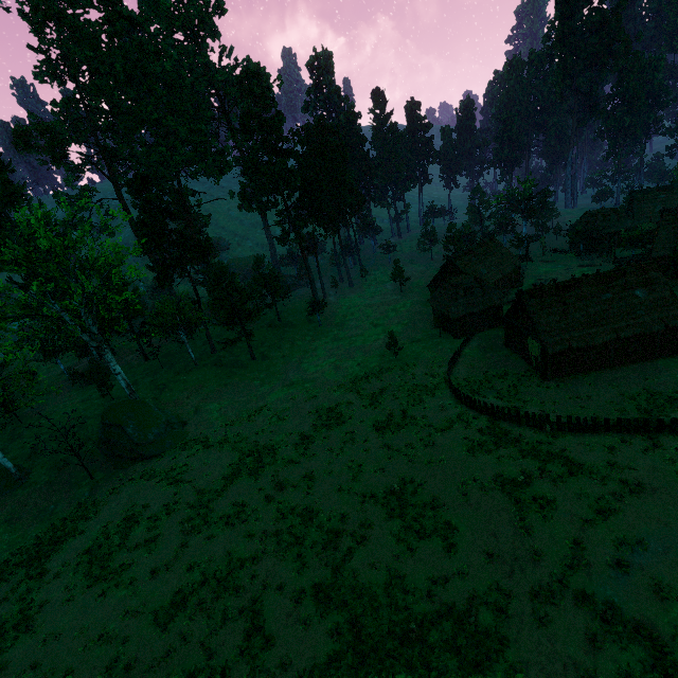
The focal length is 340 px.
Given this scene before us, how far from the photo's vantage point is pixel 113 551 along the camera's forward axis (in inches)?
915

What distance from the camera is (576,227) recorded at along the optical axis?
5747cm

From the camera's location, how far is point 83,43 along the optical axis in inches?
1860

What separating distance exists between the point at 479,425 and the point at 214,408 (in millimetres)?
28582

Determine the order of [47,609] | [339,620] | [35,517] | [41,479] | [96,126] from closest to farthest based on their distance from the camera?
[339,620]
[47,609]
[35,517]
[41,479]
[96,126]

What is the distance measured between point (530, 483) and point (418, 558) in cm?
759

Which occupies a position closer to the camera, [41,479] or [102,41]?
[41,479]

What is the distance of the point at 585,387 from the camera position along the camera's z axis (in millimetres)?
29953

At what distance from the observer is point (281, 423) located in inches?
1341

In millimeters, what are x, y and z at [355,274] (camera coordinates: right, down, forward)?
(3708, -14475, 76562)

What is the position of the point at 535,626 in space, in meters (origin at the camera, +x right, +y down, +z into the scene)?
(8.37, 12.25, 14.44)

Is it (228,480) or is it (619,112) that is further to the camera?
(619,112)

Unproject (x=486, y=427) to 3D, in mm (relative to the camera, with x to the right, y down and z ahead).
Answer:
(10871, 6507, 24938)

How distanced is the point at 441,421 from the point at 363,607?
14.3 meters

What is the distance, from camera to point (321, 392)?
37719 millimetres

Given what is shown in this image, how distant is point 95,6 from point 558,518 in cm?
7443

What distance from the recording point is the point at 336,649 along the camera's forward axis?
15359 millimetres

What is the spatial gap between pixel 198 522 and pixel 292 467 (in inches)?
296

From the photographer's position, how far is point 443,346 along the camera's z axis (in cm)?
4016

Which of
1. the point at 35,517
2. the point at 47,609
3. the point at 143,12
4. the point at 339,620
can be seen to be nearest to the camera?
the point at 339,620

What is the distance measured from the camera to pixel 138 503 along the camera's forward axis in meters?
27.1

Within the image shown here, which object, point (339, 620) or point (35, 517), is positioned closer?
point (339, 620)

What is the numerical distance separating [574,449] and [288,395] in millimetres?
27009
